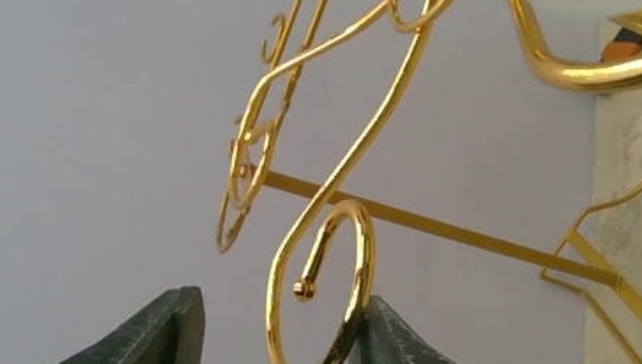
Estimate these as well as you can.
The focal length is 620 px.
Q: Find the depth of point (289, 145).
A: That's 52.0 centimeters.
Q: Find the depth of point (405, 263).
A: That's 51.6 centimeters.
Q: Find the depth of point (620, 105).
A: That's 59.0 centimeters.
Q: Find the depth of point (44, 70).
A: That's 48.1 centimeters.
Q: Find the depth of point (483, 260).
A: That's 53.7 centimeters.
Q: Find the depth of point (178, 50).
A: That's 51.9 centimeters.
